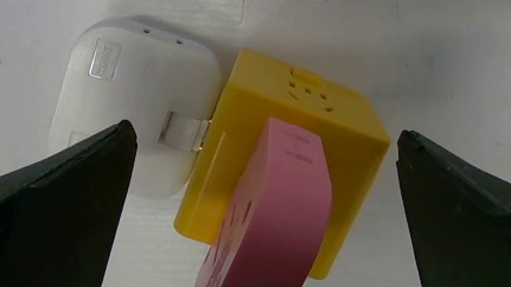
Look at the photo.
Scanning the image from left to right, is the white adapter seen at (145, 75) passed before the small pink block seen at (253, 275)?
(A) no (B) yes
B
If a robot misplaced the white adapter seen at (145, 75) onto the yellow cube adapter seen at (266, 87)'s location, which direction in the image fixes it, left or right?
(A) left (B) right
A
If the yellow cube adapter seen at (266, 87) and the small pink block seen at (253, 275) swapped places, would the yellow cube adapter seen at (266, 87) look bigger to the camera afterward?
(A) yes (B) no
A
